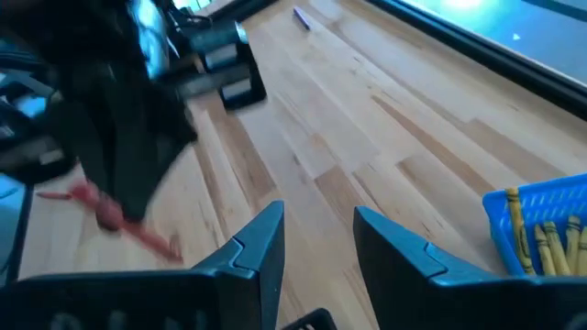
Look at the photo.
[request] gripper stays still: does the yellow crayon seen at column 523, row 250 need to go right to line up with it?
(A) No
(B) Yes
[reply] A
[request] Is the hand placed to the right of the blue basket seen at column 553, row 200?
(A) Yes
(B) No
[reply] B
